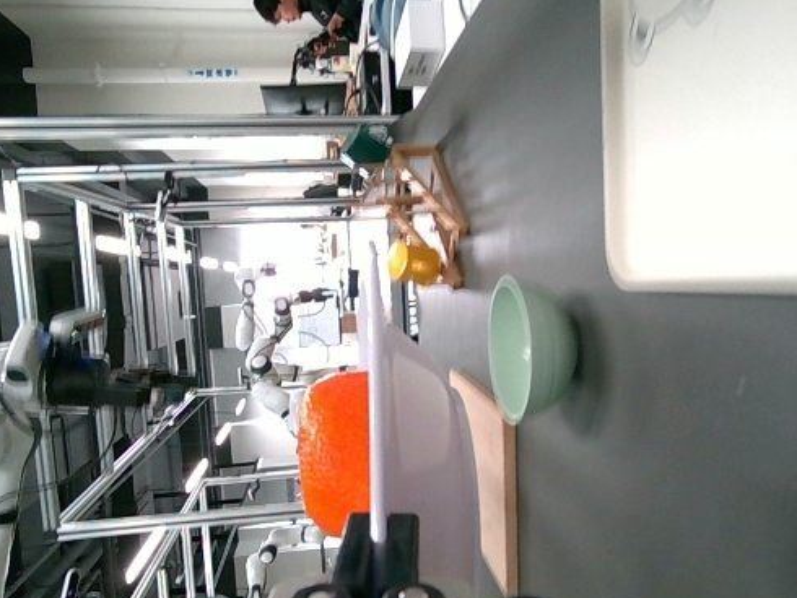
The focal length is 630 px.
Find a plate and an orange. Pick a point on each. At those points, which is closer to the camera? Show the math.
Plate: pixel (417, 415), depth ~ 18.5 cm
Orange: pixel (334, 457), depth ~ 20.8 cm
Depths: 18.5 < 20.8
Answer: plate
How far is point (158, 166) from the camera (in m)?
2.031
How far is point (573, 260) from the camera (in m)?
0.565
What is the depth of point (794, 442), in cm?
30.6
